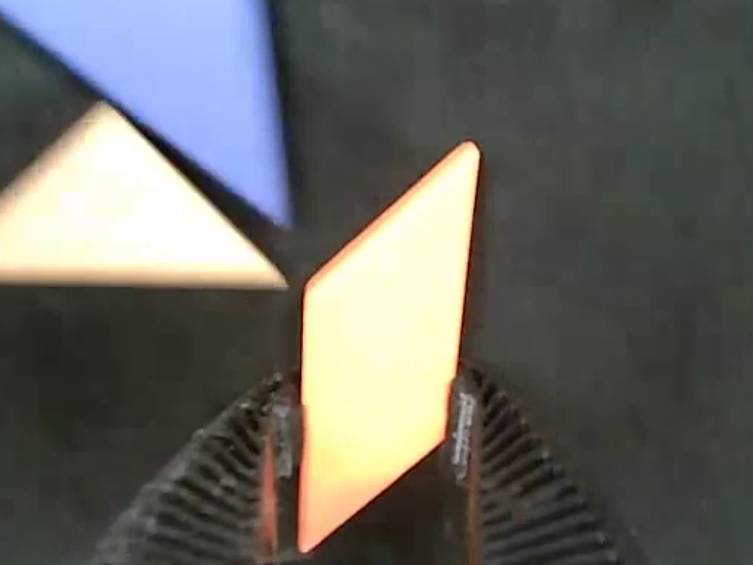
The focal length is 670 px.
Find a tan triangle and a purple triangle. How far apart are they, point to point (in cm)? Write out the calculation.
Tan triangle: at (105, 228), depth ~ 11.2 cm
Purple triangle: at (165, 62), depth ~ 10.1 cm
Difference across the image ~ 2.8 cm
Depth difference = 11.2 - 10.1 = 1.1 cm
Straight-line distance = sqrt(difference across the image**2 + depth difference**2) = sqrt(2.8**2 + 1.1**2) = 3.0 cm
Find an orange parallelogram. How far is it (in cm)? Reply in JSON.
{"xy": [384, 311], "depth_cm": 11.4}
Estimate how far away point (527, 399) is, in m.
0.13
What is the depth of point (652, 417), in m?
0.14
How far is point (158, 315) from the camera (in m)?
0.12
